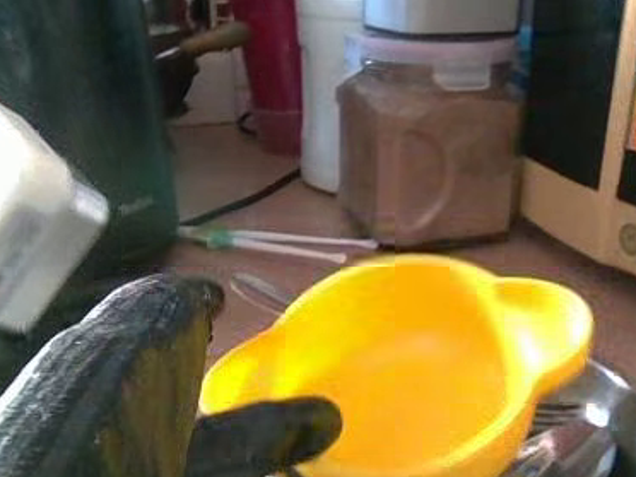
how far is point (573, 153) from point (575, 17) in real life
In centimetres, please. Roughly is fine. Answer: 8
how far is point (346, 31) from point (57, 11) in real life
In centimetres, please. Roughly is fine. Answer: 23
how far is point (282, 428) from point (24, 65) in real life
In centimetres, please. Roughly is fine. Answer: 30
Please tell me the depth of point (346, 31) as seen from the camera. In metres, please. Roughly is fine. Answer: 0.56
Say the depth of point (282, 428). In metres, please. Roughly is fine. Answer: 0.20
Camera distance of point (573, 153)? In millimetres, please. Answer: 432
